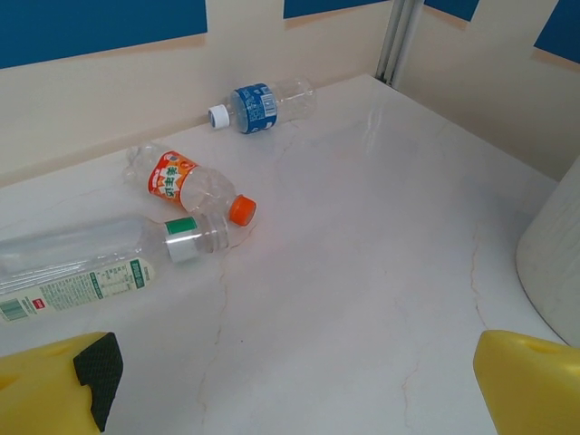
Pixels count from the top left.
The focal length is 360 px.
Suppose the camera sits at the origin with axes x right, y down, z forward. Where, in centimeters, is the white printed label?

(-17.4, 6.0, 29.0)

